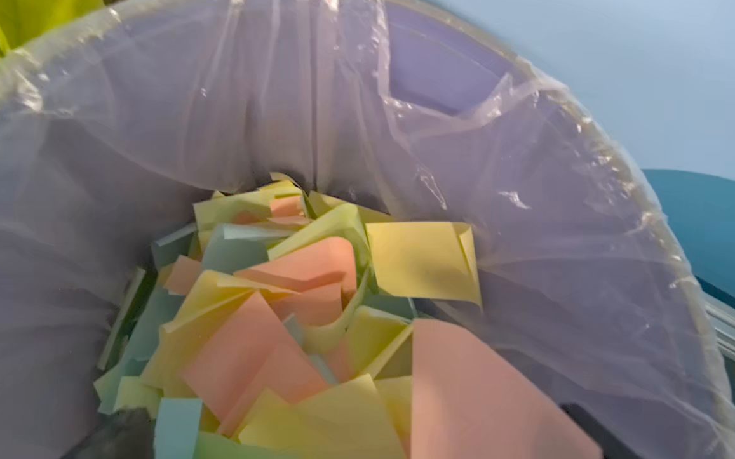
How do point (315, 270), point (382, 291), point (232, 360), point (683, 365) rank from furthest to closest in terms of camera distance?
point (382, 291) → point (315, 270) → point (232, 360) → point (683, 365)

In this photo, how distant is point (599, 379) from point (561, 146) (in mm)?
89

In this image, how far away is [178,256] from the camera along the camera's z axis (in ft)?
0.789

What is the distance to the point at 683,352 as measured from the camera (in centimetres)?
15.7

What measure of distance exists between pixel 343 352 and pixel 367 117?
0.124 meters

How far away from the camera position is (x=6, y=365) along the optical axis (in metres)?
0.126

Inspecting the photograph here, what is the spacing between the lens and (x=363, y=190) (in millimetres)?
258

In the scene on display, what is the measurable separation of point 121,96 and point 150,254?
0.115 m

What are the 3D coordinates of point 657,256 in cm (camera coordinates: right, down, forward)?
(10.7, 0.9, 16.8)

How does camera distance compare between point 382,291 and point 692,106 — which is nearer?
point 382,291

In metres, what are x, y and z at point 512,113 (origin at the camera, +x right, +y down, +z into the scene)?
(0.063, -0.048, 0.188)

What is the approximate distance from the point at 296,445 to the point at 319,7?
186 mm

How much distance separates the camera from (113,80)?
0.134 meters

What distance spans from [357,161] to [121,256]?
12.9 centimetres

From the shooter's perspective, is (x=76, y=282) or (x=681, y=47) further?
(x=681, y=47)

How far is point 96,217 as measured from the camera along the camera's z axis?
0.538 ft

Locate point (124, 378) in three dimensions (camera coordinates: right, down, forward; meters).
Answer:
(-0.116, 0.066, 0.200)

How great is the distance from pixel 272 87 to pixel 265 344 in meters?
0.117

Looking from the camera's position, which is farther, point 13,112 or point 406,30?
point 406,30

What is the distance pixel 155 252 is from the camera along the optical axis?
0.769ft

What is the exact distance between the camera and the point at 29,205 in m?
0.124

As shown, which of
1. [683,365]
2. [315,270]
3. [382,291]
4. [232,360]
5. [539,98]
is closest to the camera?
[683,365]

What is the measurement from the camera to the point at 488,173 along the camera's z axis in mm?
214
